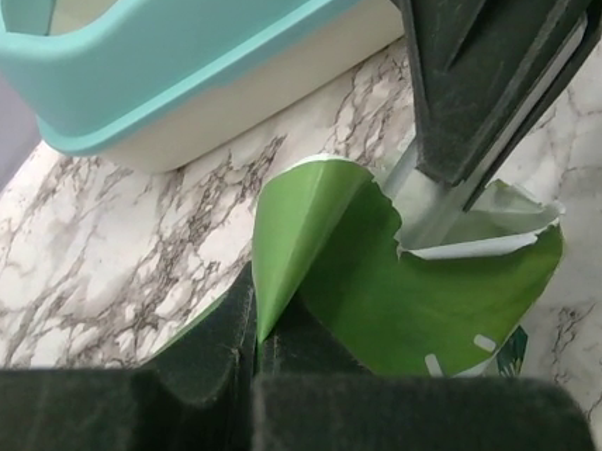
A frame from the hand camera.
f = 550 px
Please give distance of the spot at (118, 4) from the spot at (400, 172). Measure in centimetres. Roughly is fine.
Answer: Approximately 29 centimetres.
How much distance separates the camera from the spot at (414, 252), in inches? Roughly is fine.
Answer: Approximately 6 inches.
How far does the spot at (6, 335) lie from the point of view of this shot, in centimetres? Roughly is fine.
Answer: Approximately 54 centimetres.
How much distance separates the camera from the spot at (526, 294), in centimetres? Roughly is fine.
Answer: Approximately 17 centimetres.
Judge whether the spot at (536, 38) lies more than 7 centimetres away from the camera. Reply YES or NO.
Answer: YES.
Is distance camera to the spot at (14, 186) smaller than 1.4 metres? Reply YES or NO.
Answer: YES.
